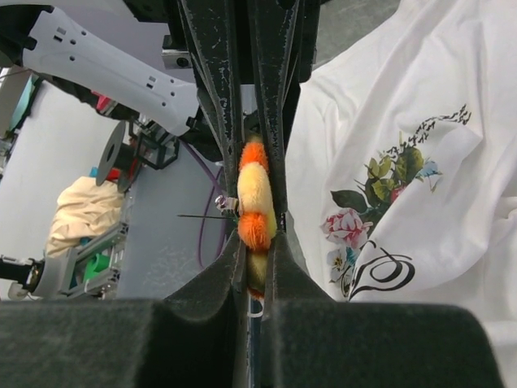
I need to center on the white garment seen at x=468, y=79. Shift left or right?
Right
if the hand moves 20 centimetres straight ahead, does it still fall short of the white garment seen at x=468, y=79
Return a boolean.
True
